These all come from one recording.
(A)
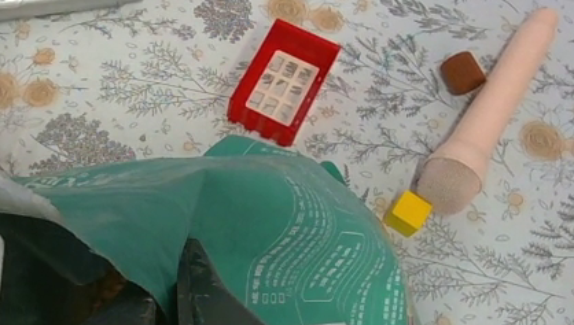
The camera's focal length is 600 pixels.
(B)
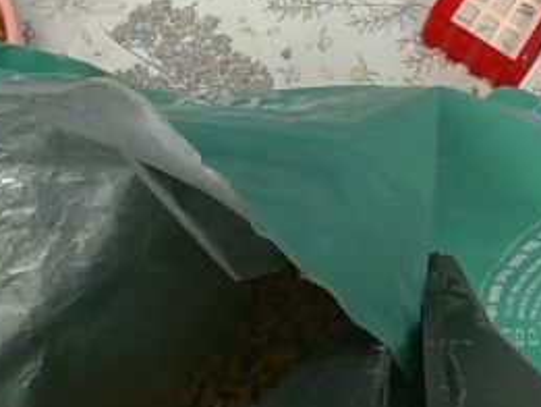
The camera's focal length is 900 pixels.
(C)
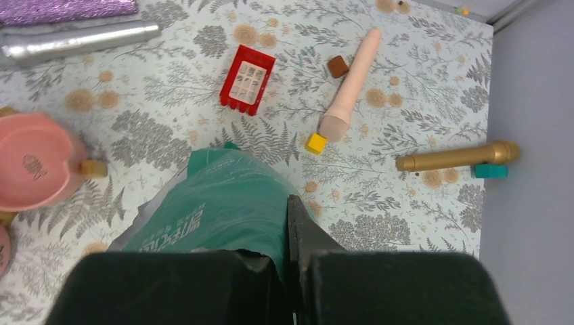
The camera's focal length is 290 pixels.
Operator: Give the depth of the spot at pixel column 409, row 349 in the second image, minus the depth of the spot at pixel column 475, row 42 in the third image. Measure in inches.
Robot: -19.9 inches.
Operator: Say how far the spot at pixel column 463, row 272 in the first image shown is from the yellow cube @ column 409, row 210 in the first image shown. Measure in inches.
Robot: About 2.8 inches.
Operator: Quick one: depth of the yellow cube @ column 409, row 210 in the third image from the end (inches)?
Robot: About 19.9 inches.
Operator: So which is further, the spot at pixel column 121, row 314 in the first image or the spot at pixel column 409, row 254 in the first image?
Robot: The spot at pixel column 409, row 254 in the first image.
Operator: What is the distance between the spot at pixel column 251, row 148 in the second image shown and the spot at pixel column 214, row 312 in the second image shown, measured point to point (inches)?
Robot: About 3.3 inches.
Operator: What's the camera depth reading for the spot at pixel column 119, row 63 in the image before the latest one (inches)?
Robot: About 19.7 inches.
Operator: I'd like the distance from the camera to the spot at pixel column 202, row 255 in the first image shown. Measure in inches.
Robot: About 5.1 inches.
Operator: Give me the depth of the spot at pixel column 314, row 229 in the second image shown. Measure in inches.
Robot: About 4.8 inches.
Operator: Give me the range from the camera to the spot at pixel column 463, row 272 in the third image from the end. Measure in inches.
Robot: About 20.4 inches.
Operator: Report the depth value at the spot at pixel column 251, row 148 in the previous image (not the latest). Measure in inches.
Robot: About 5.4 inches.
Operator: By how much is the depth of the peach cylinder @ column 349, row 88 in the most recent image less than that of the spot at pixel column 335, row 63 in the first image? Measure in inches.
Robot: 3.0 inches.
